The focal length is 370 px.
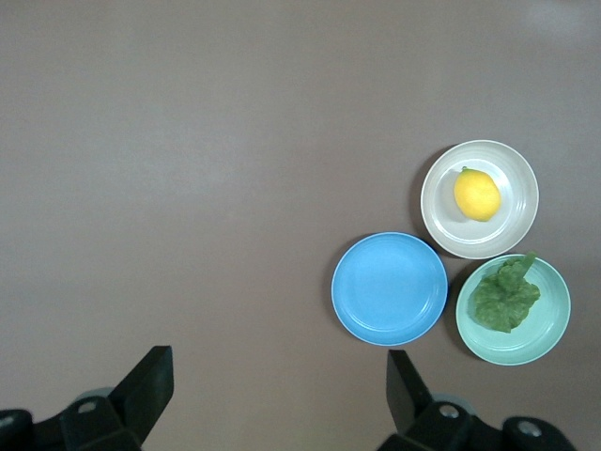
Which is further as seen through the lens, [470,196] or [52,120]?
[52,120]

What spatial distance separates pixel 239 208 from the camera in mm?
629

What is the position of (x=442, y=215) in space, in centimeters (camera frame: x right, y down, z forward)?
(23.8, -2.4, 62.1)

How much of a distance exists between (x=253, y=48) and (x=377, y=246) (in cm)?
39.2

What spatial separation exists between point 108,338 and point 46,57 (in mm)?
492

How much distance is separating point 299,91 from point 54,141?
0.425 meters

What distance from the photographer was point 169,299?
25.43 inches

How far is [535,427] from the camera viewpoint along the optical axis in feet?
0.311

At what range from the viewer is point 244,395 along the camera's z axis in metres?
0.664

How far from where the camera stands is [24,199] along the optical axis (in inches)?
24.67

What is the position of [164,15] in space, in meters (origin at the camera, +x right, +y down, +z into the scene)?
(-0.229, -0.354, 0.596)

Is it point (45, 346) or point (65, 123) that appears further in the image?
point (45, 346)

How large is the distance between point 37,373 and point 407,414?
0.776m

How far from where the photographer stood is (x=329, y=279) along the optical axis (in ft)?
2.108

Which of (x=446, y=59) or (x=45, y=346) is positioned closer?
(x=446, y=59)

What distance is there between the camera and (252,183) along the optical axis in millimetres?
624

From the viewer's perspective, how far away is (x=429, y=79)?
1.991 feet
